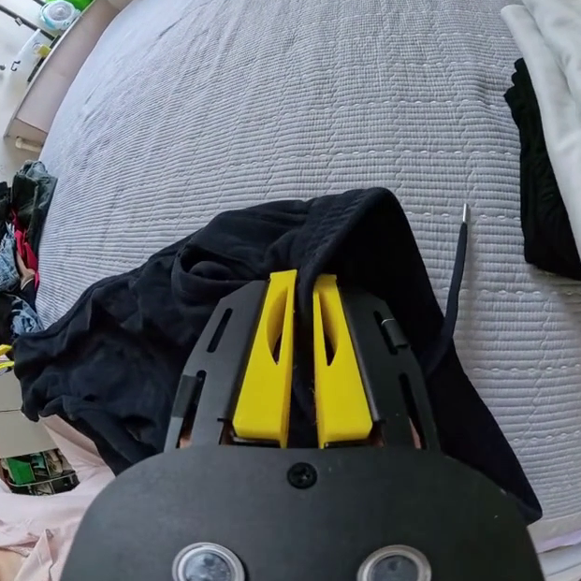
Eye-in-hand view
The distance between the camera and the spot at pixel (x=100, y=240) comes out to 460 mm.
The spot at pixel (x=142, y=65) appears at a camera distance of 540 mm.
The z-distance from the camera to the spot at pixel (x=196, y=101) is 388 mm.
A string stretched from the spot at pixel (x=100, y=240) to the spot at pixel (x=172, y=200) would measure 235 mm.
